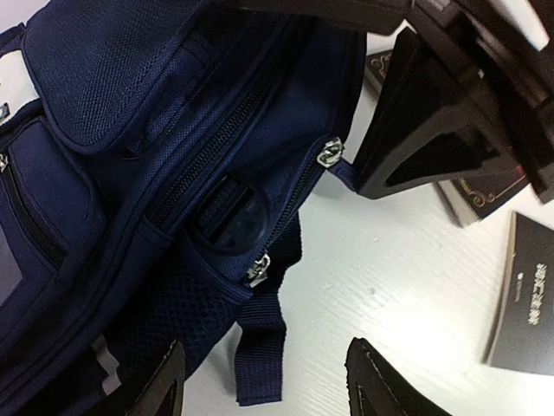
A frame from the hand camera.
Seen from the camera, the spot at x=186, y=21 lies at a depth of 0.115 m.
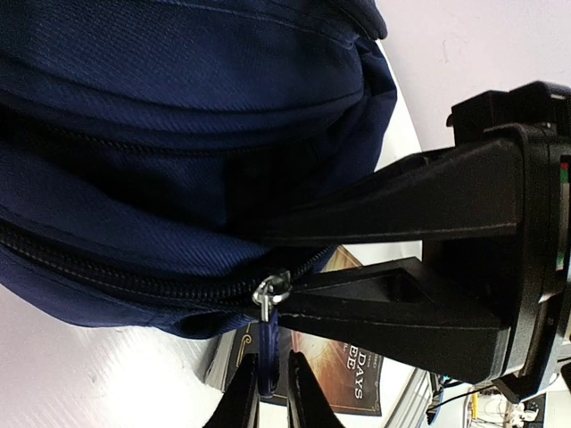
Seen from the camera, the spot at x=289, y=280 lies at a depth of 0.088 m.
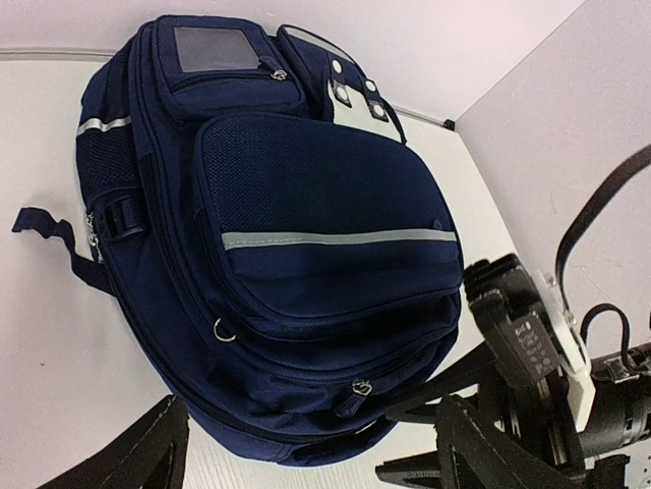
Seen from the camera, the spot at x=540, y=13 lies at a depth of 0.487 m.
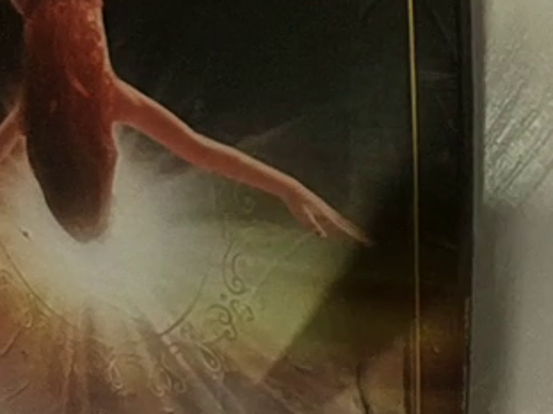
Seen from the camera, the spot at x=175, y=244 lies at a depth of 0.111 m.
